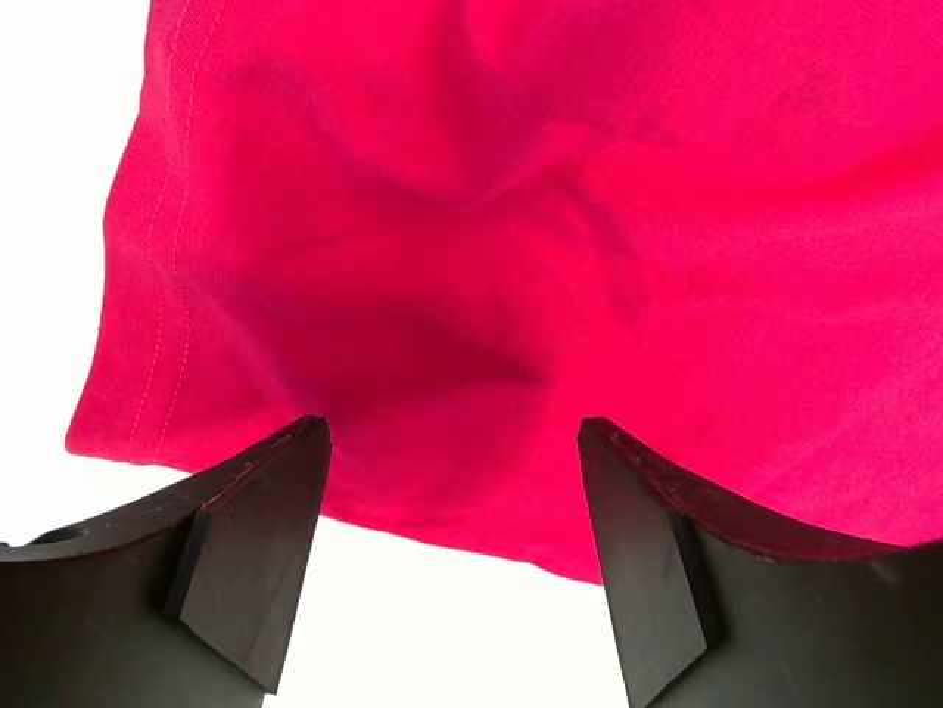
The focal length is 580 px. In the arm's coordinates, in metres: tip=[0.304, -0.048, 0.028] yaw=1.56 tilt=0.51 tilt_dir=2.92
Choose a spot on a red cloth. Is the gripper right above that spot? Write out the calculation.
Red cloth: pixel (447, 227)
Spot straight below the gripper: (449, 402)
Error right in the picture: about 0.000 m
Error up in the picture: about 0.049 m
Picture right, in the arm's axes = (cos(yaw), sin(yaw)) = (cos(1.56), sin(1.56)) = (0.011, 1.000)
Picture up, in the arm's axes = (-sin(yaw), cos(yaw)) = (-1.000, 0.011)
Move = error right * picture right + error up * picture up = 0.000 * (0.011, 1.000) + 0.049 * (-1.000, 0.011) = (-0.049, 0.001) m
New position = tip + move = (0.304, -0.048) + (-0.049, 0.001) = (0.255, -0.047) m
Length of the move = sqrt((-0.049)^2 + 0.001^2) = 0.049 m
Lined up (within 0.02 m)? 0.049 >= 0.02, so no
